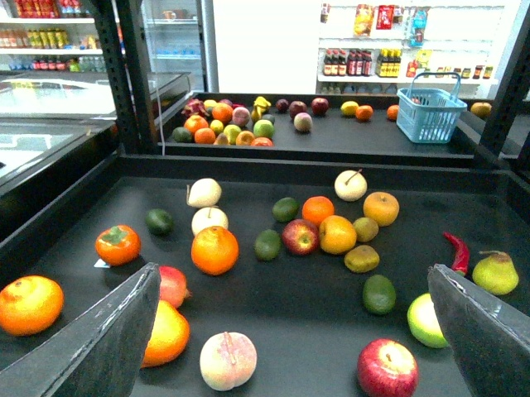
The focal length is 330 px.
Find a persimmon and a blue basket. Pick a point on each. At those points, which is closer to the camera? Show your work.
Persimmon: at (116, 244), depth ≈ 69.1 cm
Blue basket: at (429, 113), depth ≈ 151.1 cm
Compare the depths: 69.1 < 151.1
Closer: persimmon
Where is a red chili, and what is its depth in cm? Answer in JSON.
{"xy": [460, 255], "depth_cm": 75.9}
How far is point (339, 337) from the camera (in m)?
0.58
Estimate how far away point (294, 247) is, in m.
0.75
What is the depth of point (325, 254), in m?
0.78
